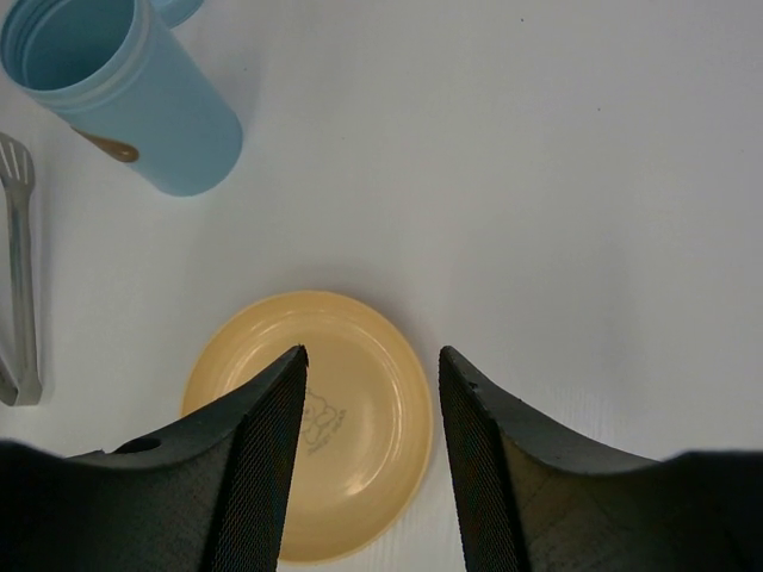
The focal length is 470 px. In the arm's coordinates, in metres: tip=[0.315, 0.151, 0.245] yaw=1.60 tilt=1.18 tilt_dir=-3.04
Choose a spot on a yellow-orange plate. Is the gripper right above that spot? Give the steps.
Yellow-orange plate: pixel (364, 447)
Spot straight below the gripper: (420, 399)
Offset right in the picture ≈ -0.044 m
Offset up in the picture ≈ -0.034 m
Picture right, in the arm's axes = (cos(yaw), sin(yaw)) = (cos(1.60), sin(1.60)) = (-0.029, 1.000)
Picture up, in the arm's axes = (-sin(yaw), cos(yaw)) = (-1.000, -0.029)
Move = offset right × picture right + offset up × picture up = -0.044 × (-0.029, 1.000) + (-0.034) × (-1.000, -0.029) = (0.035, -0.043) m
Target = tip + move = (0.315, 0.151) + (0.035, -0.043) = (0.350, 0.108) m
Distance to move = √(0.035² + (-0.043)²) = 0.055 m
Lined up (within 0.02 m)? 0.055 ≥ 0.02, so no
